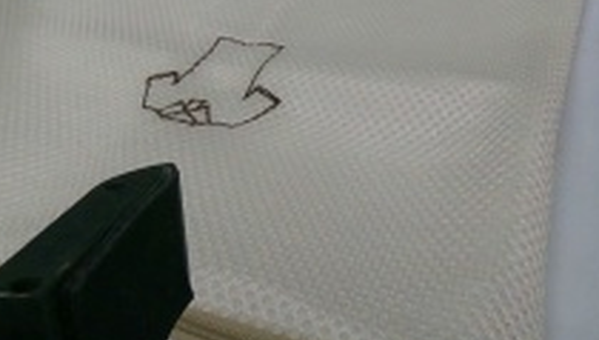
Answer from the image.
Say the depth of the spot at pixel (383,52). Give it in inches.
roughly 11.3 inches
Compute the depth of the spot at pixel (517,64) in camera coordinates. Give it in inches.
roughly 10.8 inches
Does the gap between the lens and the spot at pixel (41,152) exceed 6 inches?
yep
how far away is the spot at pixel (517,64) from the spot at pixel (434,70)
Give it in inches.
roughly 1.5 inches
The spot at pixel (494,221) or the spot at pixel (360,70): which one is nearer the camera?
the spot at pixel (494,221)
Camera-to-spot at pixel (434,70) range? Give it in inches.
roughly 10.8 inches
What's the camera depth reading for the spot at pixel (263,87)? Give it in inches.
roughly 10.7 inches
